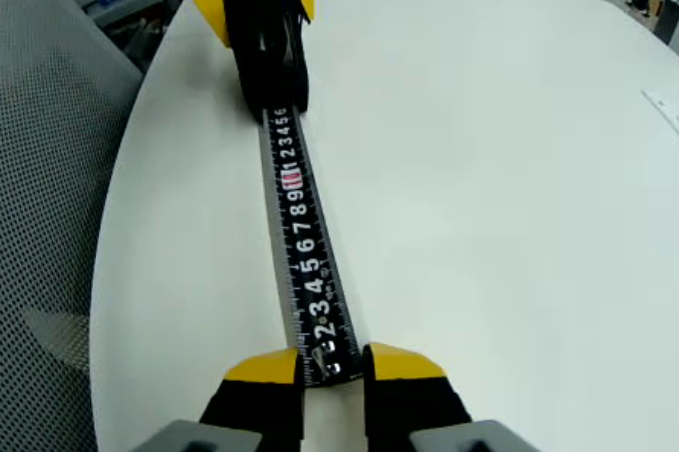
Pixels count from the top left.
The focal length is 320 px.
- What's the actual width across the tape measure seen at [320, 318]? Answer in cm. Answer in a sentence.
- The span of the tape measure seen at [320, 318] from edge to edge is 2.5 cm.
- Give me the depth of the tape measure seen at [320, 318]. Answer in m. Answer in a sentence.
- From the viewpoint of this photo, the tape measure seen at [320, 318] is 0.120 m away.
